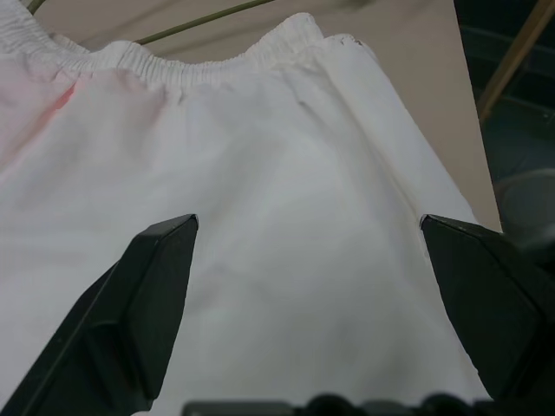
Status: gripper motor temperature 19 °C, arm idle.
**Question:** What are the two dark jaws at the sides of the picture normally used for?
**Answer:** They are normally used to grip and hold objects.

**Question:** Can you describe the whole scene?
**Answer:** A white piece of clothing with a gathered, elastic-looking waistband lies on a beige surface, with a reddish patch showing at the left. A thin greenish cord runs across the surface near the top, and two dark gripper jaws reach in from the sides. The area at the upper right is dark and blurry.

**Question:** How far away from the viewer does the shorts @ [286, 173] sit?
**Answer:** Approximately 189 millimetres.

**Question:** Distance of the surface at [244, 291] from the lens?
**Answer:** Approximately 156 millimetres.

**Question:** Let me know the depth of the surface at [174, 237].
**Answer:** Approximately 84 millimetres.

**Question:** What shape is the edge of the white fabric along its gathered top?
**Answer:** It is wavy and ruffled, with small puckers along it.

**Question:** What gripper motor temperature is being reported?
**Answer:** 19 °C

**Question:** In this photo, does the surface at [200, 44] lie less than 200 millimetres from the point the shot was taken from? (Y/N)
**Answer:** N.

